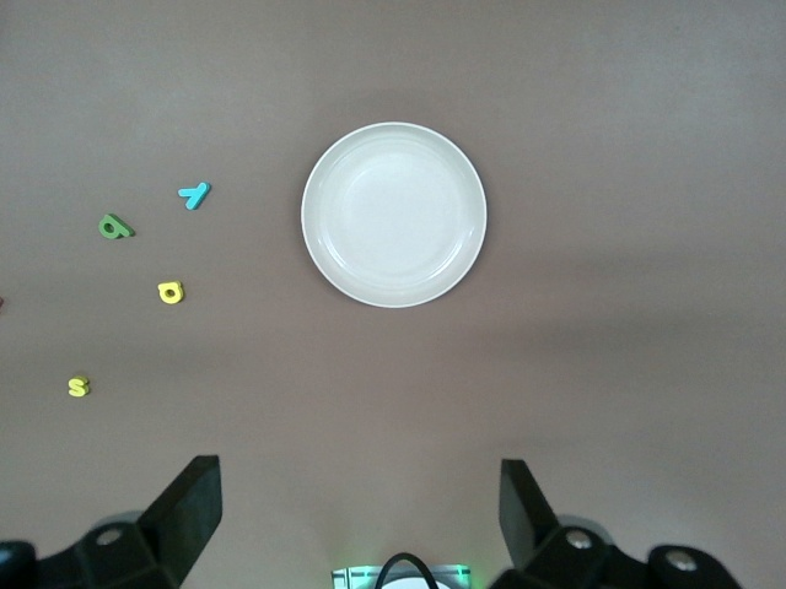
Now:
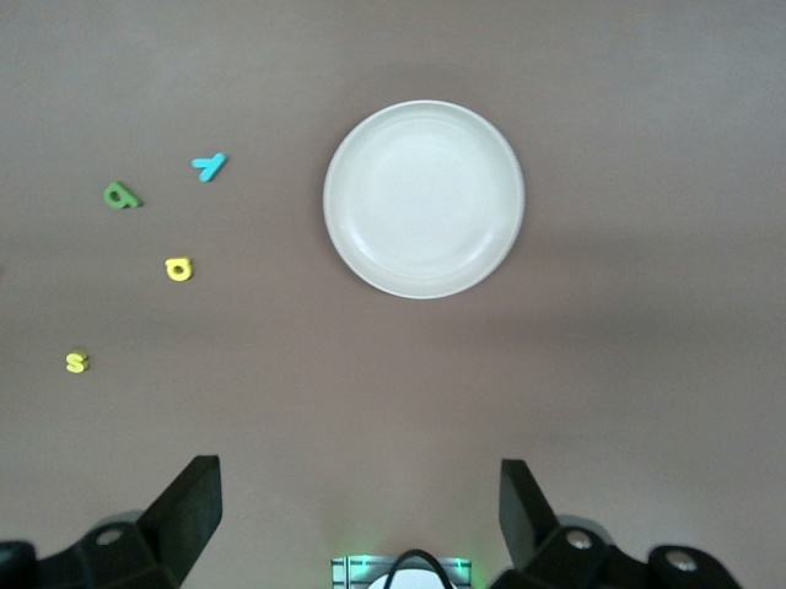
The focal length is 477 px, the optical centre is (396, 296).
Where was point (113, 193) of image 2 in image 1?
[107, 225]
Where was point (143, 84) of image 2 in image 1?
[130, 123]
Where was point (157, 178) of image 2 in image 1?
[147, 209]
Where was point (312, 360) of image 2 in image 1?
[301, 372]
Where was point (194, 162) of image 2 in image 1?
[180, 192]
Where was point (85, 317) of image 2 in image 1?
[85, 343]
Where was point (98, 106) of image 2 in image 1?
[91, 146]
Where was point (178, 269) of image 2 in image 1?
[170, 292]
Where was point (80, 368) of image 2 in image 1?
[82, 392]
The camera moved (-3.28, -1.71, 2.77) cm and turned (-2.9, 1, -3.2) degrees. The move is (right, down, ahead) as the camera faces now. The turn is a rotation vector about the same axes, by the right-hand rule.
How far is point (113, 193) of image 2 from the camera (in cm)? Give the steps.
In image 1: (107, 225)
Lens distortion: small
Corrected for the turn = (107, 225) rotated by (2.9, -1, 3.2) degrees = (98, 183)
Disparity in x = 98 - 113 = -15 px
Pixels from centre = 98 - 396 = -298 px
Depth = (focal length × move right - pixels from centre × move ahead) / disparity = (477 × (-3.28) - (-298) × 2.77) / (-15) = (-1564.56 - (-825.46)) / (-15) = -739.1 / (-15) = 49.3 cm
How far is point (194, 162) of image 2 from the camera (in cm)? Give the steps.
In image 1: (180, 192)
Lens distortion: small
Corrected for the turn = (180, 192) rotated by (2.9, -1, 3.2) degrees = (174, 153)
Disparity in x = 174 - 194 = -20 px
Pixels from centre = 174 - 396 = -222 px
Depth = (focal length × move right - pixels from centre × move ahead) / disparity = (477 × (-3.28) - (-222) × 2.77) / (-20) = (-1564.56 - (-614.94)) / (-20) = -949.62 / (-20) = 47.5 cm
